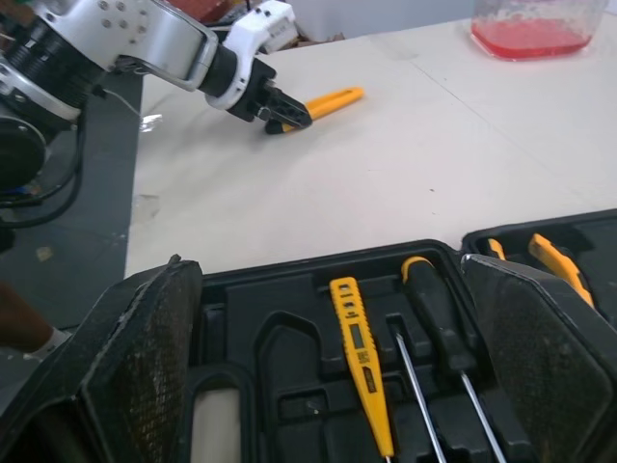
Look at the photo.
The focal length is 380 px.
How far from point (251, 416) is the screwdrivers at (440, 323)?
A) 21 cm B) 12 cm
B
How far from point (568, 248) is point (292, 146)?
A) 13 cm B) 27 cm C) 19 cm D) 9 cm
B
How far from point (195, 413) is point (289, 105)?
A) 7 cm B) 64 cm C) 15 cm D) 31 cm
D
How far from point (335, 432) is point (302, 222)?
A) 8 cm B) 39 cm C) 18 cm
C
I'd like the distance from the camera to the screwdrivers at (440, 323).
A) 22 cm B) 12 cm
A
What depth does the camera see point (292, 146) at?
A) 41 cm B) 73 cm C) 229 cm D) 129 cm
A
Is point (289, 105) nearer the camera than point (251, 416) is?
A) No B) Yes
A
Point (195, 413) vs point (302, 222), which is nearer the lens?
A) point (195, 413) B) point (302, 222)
A
